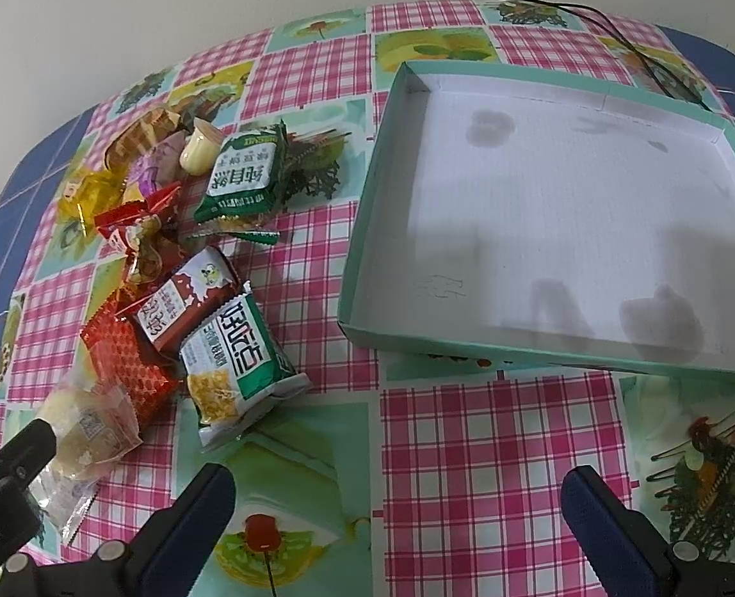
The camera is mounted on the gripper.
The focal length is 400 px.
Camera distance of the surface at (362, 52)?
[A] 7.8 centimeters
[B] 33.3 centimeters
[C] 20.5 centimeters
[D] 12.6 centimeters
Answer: B
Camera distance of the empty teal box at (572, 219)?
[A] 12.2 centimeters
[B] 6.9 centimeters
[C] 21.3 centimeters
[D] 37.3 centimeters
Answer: C
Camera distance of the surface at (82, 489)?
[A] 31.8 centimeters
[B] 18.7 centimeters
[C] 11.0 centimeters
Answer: B
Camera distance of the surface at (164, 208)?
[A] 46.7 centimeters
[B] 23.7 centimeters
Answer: B
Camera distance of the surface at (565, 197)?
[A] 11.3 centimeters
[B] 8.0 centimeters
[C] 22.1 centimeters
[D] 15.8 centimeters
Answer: C
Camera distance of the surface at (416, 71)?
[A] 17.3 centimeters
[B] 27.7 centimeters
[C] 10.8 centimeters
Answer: B
